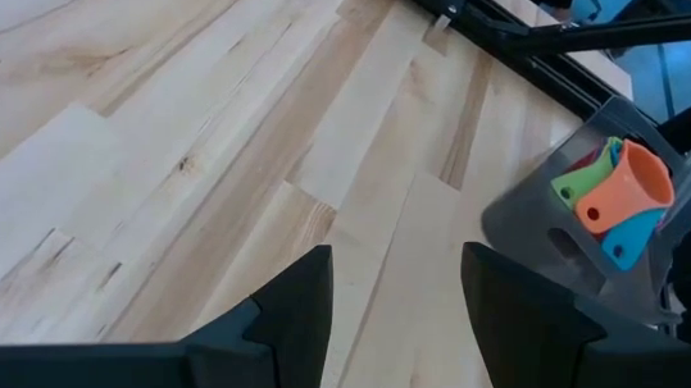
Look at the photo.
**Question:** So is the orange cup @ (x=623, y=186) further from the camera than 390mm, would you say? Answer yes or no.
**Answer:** No.

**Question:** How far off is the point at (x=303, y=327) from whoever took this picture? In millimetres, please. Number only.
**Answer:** 72

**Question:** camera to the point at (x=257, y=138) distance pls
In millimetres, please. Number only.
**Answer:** 294

